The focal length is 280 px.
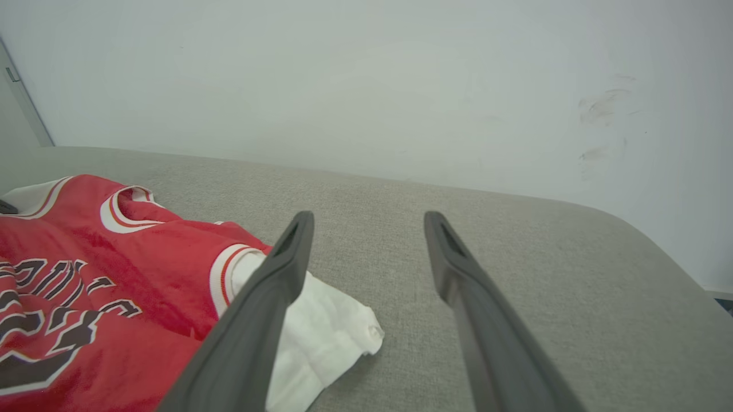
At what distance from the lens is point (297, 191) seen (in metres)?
0.371

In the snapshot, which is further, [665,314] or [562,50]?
[562,50]

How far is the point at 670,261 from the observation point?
0.314m

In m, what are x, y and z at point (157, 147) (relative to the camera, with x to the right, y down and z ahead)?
(-0.539, -0.146, 0.710)

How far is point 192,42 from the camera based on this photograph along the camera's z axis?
1.843 feet

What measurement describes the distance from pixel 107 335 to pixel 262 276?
159mm

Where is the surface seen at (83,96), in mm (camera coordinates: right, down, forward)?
(-719, -272, 675)

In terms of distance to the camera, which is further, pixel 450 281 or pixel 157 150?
pixel 157 150

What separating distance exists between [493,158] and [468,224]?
30.9 cm

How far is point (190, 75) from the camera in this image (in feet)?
1.962

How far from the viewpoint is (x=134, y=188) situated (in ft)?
1.016

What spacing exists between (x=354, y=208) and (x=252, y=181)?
157 millimetres

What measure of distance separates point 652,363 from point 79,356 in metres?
0.378

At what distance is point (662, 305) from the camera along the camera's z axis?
24.6 centimetres

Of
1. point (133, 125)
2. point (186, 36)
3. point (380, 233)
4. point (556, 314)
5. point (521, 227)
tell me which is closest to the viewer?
point (556, 314)

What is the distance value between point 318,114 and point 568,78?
476 millimetres

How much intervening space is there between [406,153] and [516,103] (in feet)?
0.744

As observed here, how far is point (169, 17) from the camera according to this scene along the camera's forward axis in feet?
1.784

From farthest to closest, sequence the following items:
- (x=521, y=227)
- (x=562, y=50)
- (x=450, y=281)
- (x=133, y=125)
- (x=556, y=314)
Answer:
(x=133, y=125) > (x=562, y=50) > (x=521, y=227) > (x=556, y=314) > (x=450, y=281)

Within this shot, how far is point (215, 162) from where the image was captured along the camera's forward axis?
0.464m

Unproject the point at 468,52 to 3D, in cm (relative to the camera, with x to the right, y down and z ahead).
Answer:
(18.5, -26.9, 49.2)

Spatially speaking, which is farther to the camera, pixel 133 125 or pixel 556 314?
pixel 133 125

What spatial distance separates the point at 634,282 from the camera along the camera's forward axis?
0.270 m
